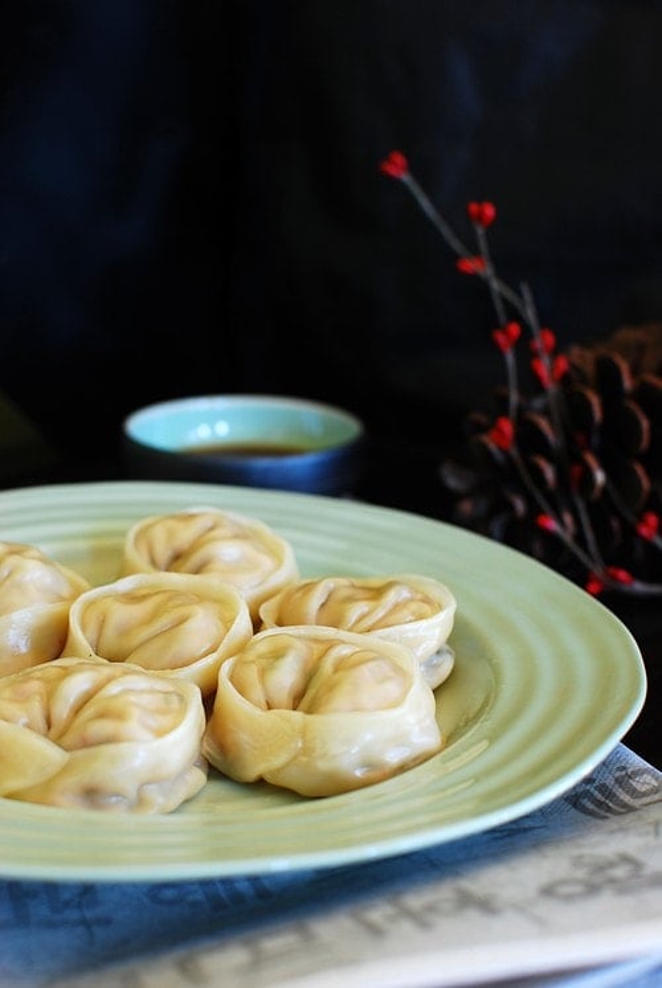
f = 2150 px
Prompt: how big is the bowl rim lengthwise
Give it in centimeters.
Response: roughly 9.1 cm

Prompt: distance camera the teal bowl
Give it in centimeters.
Response: roughly 82.6 cm

Prompt: Tell me how long the teal bowl is, end to end. Give it in centimeters.
Response: roughly 9.1 cm

Prompt: how wide would u say the dumpling wrapper at pixel (319,710) is
Give it in centimeters.
Response: roughly 6.0 cm

Prompt: Need depth of the bowl rim from the camera. Give it in centimeters.
Response: roughly 83.2 cm

